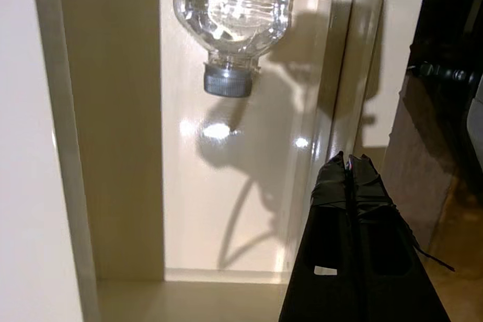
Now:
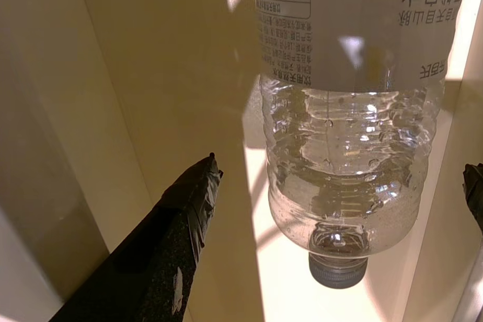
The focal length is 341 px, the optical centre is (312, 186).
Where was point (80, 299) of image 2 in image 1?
on the gripper
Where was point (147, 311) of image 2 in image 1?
on the gripper
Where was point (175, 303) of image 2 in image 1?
on the gripper
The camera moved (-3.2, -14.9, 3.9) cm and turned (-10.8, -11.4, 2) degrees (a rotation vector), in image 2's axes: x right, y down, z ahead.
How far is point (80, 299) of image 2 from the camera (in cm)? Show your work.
Same point in image 1: it moves with the camera, so can't triangulate
Depth by eye: about 6.5 cm
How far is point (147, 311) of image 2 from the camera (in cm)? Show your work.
Same point in image 1: it moves with the camera, so can't triangulate
Depth by eye: about 6.6 cm
